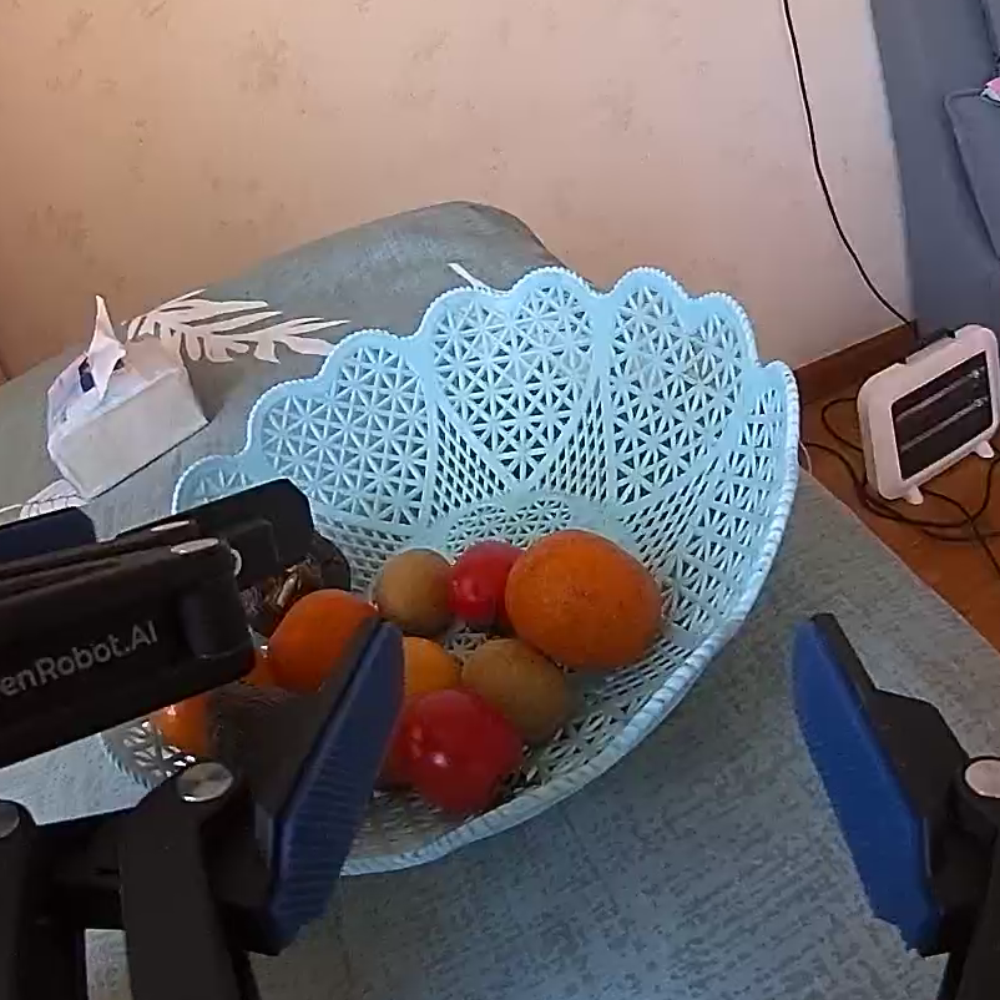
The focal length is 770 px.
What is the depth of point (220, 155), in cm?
103.8
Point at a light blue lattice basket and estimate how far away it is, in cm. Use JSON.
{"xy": [548, 404], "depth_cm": 27.6}
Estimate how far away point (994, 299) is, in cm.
130.0
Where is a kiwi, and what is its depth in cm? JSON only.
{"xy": [506, 668], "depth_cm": 17.9}
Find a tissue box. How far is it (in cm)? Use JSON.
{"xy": [132, 410], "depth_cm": 37.7}
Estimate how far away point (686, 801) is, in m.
0.163
